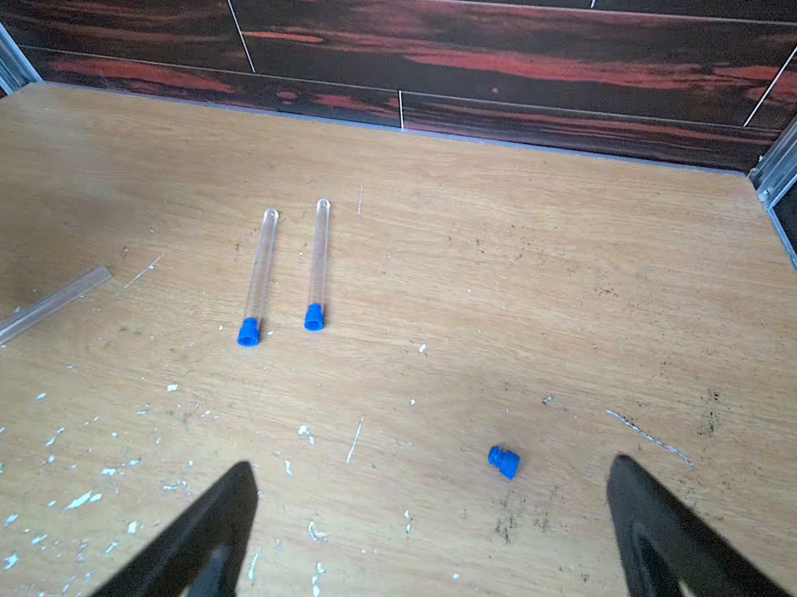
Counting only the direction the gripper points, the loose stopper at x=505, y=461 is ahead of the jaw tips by 11.7 centimeters.
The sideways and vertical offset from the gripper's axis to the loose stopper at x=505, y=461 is 5.6 centimeters to the right and 14.6 centimeters down.
